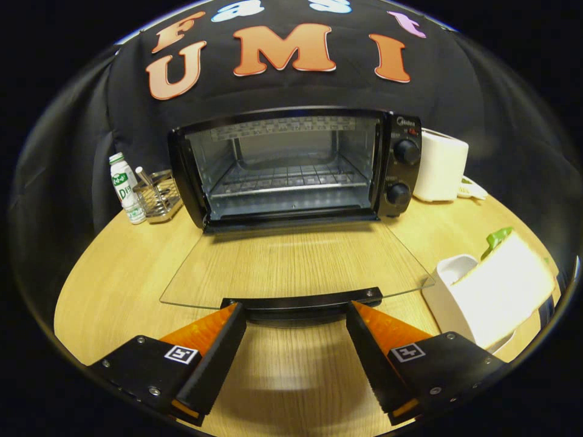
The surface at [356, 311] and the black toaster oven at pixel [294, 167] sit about 360mm from each other.
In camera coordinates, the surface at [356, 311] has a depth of 120mm.
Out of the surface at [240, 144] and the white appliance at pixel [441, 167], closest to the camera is the white appliance at pixel [441, 167].
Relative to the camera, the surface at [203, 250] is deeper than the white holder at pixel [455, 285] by 118mm.
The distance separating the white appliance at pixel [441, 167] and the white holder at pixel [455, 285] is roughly 256mm.
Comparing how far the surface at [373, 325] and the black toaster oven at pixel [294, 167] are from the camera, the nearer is the surface at [373, 325].
